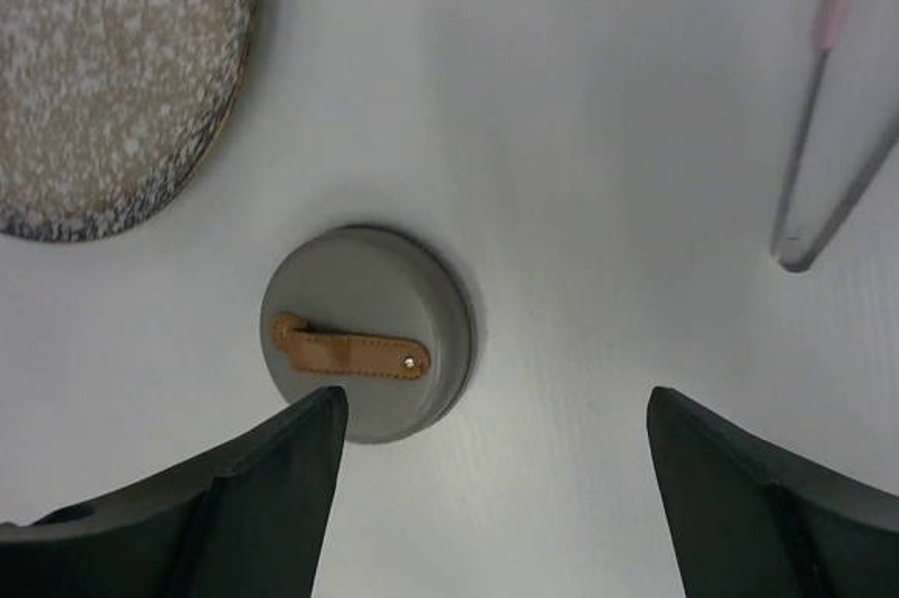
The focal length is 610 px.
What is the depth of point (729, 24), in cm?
24.2
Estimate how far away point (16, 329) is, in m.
0.363
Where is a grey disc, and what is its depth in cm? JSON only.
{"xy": [360, 281], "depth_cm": 28.1}
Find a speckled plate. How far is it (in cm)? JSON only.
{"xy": [126, 37], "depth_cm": 29.7}
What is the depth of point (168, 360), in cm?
34.2
